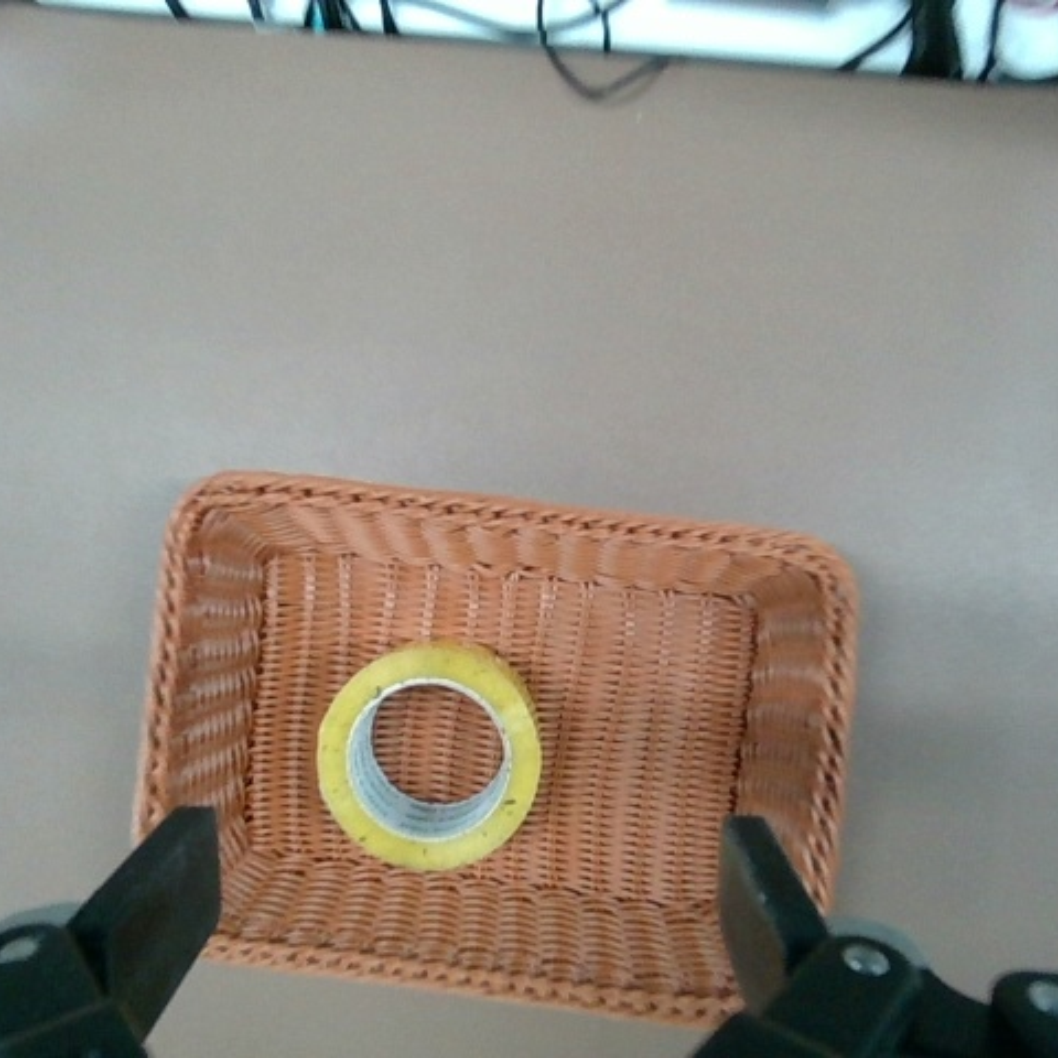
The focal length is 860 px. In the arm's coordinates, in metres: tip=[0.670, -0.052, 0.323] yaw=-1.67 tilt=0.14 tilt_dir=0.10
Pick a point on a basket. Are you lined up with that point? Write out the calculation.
Basket: at (494, 510)
Spot straight below the gripper: (522, 682)
Error right in the image ≈ -0.011 m
Error up in the image ≈ 0.088 m
Image right, in the arm's axes = (cos(yaw), sin(yaw)) = (cos(-1.67), sin(-1.67)) = (-0.099, -0.995)
Image up, in the arm's axes = (-sin(yaw), cos(yaw)) = (0.995, -0.099)
Move = error right * image right + error up * image up = -0.011 * (-0.099, -0.995) + 0.088 * (0.995, -0.099) = (0.089, 0.002) m
Target = tip + move = (0.670, -0.052) + (0.089, 0.002) = (0.759, -0.050) m
Length of the move = sqrt(0.089^2 + 0.002^2) = 0.089 m
Lined up (within 0.02 m)? 0.089 >= 0.02, so no
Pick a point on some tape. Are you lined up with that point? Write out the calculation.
Tape: at (441, 660)
Spot straight below the gripper: (522, 682)
Error right in the image ≈ -0.040 m
Error up in the image ≈ 0.014 m
Image right, in the arm's axes = (cos(yaw), sin(yaw)) = (cos(-1.67), sin(-1.67)) = (-0.099, -0.995)
Image up, in the arm's axes = (-sin(yaw), cos(yaw)) = (0.995, -0.099)
Move = error right * image right + error up * image up = -0.040 * (-0.099, -0.995) + 0.014 * (0.995, -0.099) = (0.018, 0.038) m
Target = tip + move = (0.670, -0.052) + (0.018, 0.038) = (0.688, -0.014) m
Length of the move = sqrt(0.018^2 + 0.038^2) = 0.042 m
Lined up (within 0.02 m)? 0.042 >= 0.02, so no
